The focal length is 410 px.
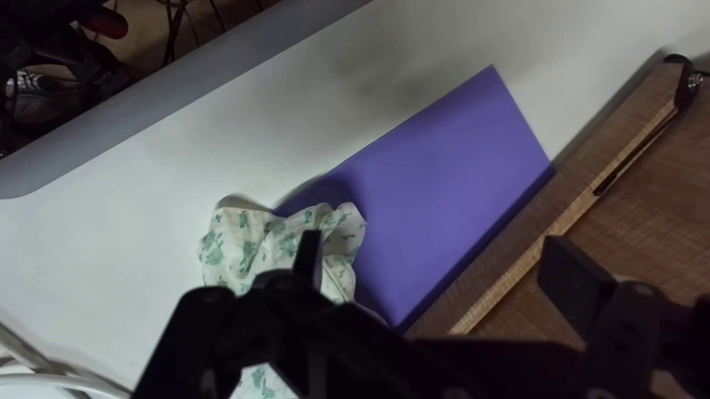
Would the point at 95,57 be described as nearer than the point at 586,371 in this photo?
No

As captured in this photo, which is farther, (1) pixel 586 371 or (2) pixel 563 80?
(2) pixel 563 80

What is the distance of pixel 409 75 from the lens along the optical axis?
1.047 feet

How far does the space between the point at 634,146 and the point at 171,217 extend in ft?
1.157

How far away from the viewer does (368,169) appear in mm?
329

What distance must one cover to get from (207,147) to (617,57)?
335mm

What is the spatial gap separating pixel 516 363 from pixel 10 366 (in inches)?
16.12

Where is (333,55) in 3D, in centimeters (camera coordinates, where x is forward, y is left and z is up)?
(31.3, 1.8, 11.2)

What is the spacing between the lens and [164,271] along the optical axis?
0.332 meters

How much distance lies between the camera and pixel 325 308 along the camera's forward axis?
0.098 m

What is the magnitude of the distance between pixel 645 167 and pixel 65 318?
0.464 m

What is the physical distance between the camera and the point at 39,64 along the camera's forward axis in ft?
0.940

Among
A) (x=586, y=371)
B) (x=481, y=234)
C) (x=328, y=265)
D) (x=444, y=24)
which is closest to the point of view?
(x=586, y=371)

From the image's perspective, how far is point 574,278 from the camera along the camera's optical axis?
0.444 ft

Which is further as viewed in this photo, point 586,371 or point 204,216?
point 204,216

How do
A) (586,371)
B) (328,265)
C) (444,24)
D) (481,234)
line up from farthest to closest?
1. (481,234)
2. (444,24)
3. (328,265)
4. (586,371)

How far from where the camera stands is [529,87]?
0.327 metres

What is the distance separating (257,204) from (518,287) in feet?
0.701

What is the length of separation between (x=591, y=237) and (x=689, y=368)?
0.640 ft

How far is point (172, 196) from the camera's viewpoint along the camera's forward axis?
323 mm

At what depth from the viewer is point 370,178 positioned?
33.0 centimetres

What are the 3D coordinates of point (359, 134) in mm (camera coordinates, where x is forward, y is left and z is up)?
(324, -2, 53)

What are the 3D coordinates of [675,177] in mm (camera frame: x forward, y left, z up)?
(275, -215, 16)
